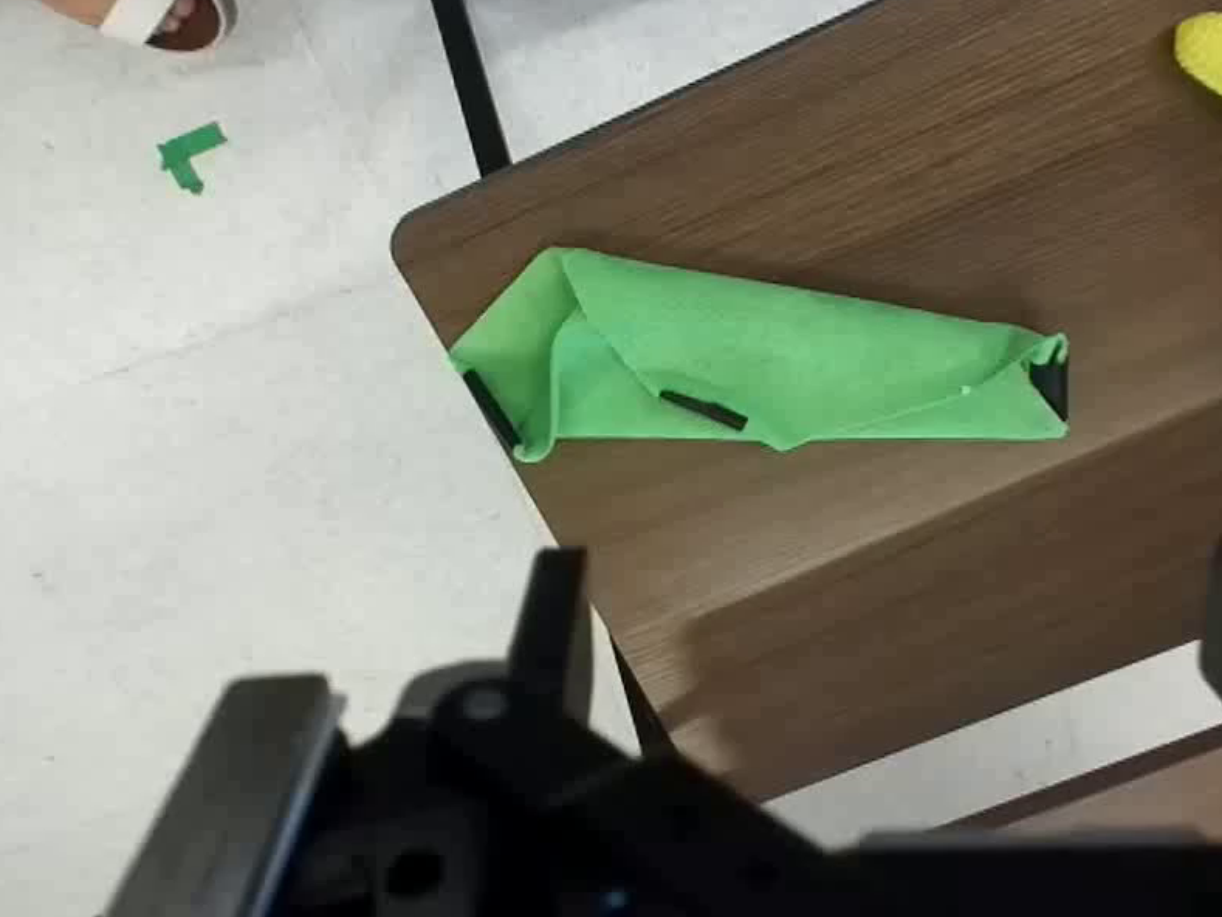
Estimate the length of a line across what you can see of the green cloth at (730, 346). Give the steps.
Actual size ≈ 30.2 cm
Opposite edges: (451, 358), (1034, 334)
Apparent size = sqrt((1034 - 451)^2 + (358 - 334)^2) = 583 px
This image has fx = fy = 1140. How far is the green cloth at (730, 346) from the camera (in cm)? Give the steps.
Distance = focal length * actual size / apparent size = 1140 * 30.2 / 583 = 59.1 cm
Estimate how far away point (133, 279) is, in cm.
130.7
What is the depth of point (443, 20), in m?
1.11
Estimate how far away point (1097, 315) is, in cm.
60.7
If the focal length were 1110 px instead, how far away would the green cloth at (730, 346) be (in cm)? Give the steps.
Distance = focal length * actual size / apparent size = 1110 * 30.2 / 583 = 57.5 cm
